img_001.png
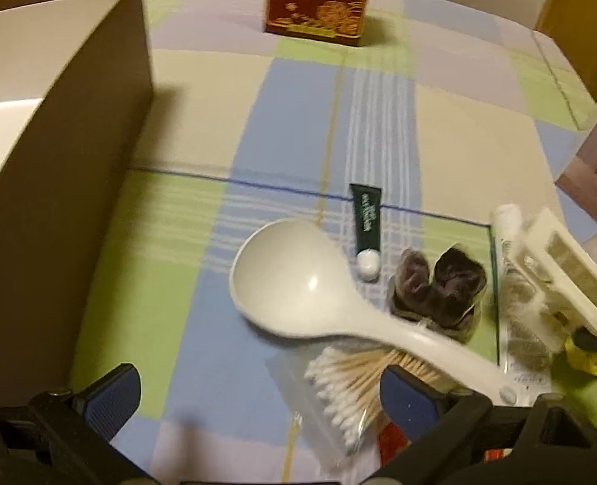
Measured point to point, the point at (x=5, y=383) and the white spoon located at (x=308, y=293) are 6.7 in apart.
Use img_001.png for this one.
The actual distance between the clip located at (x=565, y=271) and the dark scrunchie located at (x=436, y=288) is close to 3.0 in.
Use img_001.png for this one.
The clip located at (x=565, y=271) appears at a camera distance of 7.5 in.
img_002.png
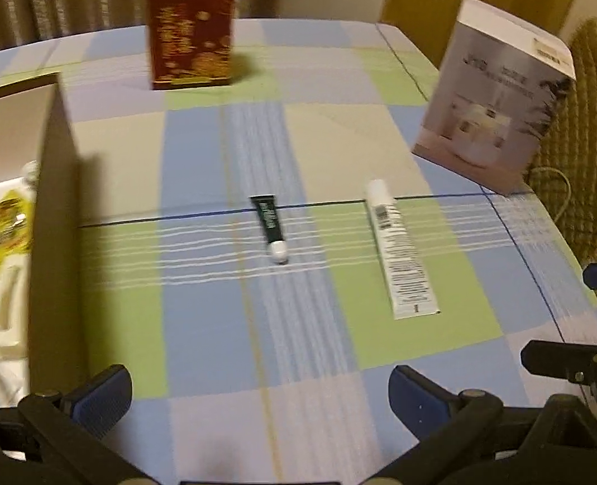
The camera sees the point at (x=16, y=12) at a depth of 42.7 in.
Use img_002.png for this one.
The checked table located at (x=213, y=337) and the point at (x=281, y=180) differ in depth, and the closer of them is the checked table located at (x=213, y=337).
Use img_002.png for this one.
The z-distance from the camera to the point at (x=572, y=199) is 32.1 in.
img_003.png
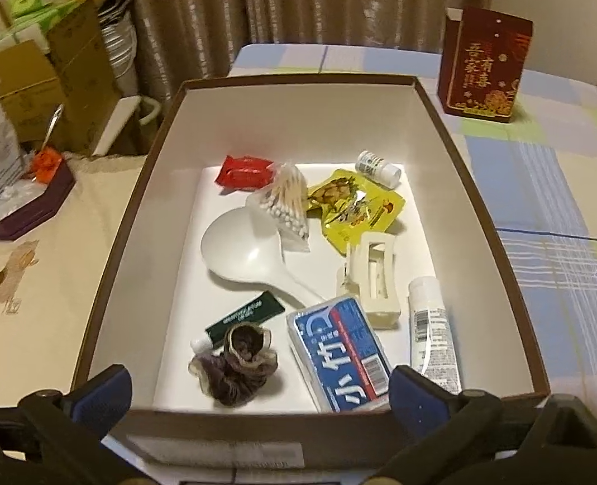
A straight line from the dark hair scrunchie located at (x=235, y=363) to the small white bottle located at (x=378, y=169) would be 10.9 in long.
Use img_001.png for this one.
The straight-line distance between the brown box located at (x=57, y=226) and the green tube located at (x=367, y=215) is 7.9 in.
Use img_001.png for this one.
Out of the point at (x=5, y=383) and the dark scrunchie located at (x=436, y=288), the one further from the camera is the dark scrunchie located at (x=436, y=288).
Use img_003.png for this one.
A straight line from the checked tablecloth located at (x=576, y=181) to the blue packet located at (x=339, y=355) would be 17.6 in long.
